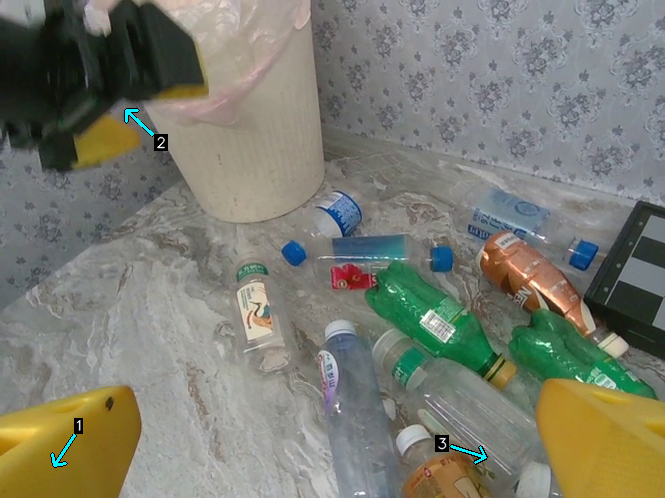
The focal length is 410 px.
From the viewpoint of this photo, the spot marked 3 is 31.5 cm away.
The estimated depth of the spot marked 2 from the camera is 67.1 cm.
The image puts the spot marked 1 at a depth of 6.8 cm.
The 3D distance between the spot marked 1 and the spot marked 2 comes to 72.5 cm.
